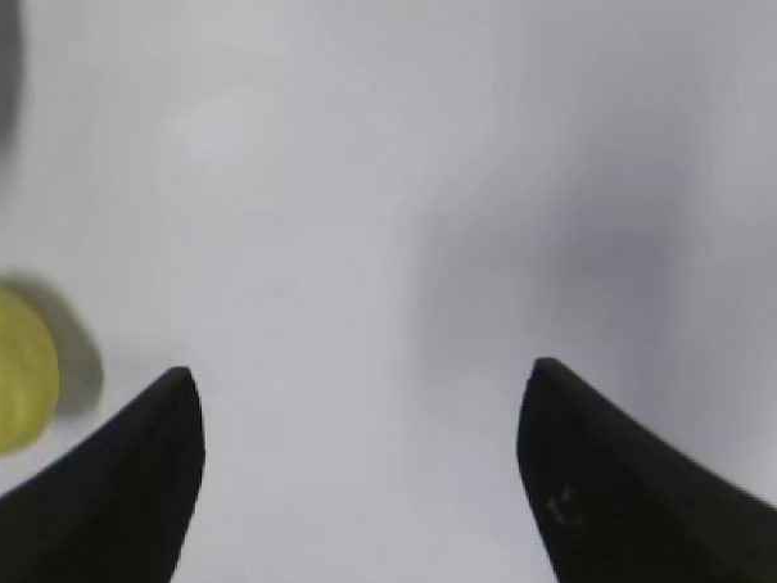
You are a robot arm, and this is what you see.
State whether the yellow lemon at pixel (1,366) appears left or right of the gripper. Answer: Left, judging by the image.
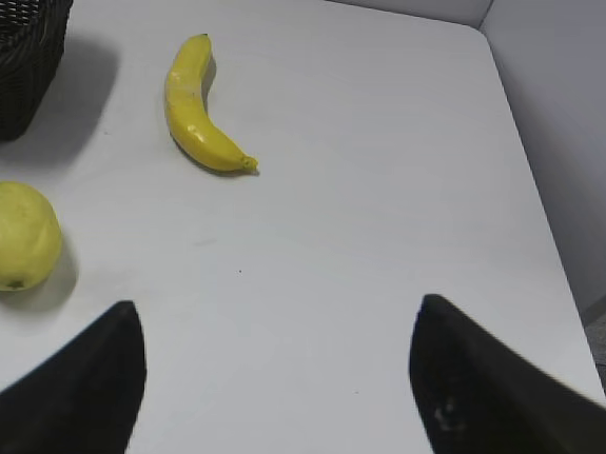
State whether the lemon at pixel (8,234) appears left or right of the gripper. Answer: Left, judging by the image.
